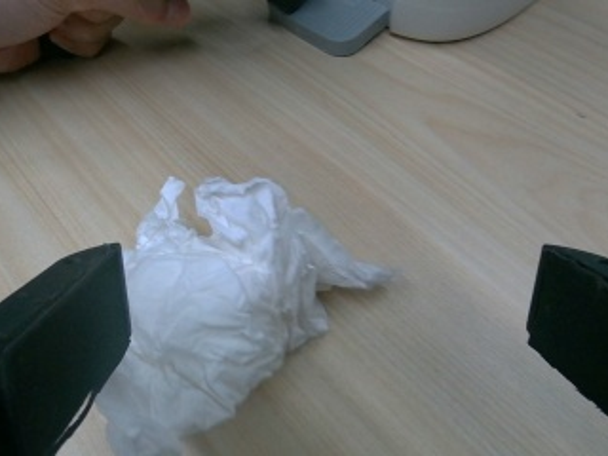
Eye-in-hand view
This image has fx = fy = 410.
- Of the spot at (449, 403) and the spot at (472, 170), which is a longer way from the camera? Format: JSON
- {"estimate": "spot at (472, 170)"}
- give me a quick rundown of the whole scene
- A crumpled, thin white sheet sits on a light wood-grain table, with dark gripper jaws at the left and right edges of the view. Part of a person's hand is at the top left. At the top there's also the bottom of a white and grey object, mostly cut off by the frame.
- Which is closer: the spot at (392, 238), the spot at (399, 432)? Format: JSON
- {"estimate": "spot at (399, 432)"}
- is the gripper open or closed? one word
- Open
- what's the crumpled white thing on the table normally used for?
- wiping or cleaning things up
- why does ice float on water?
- Water expands as it freezes, so ice is less dense than liquid water.
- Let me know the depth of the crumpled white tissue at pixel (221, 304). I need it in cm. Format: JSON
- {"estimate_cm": 13}
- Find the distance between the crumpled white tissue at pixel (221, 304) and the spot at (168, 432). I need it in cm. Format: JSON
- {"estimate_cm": 4}
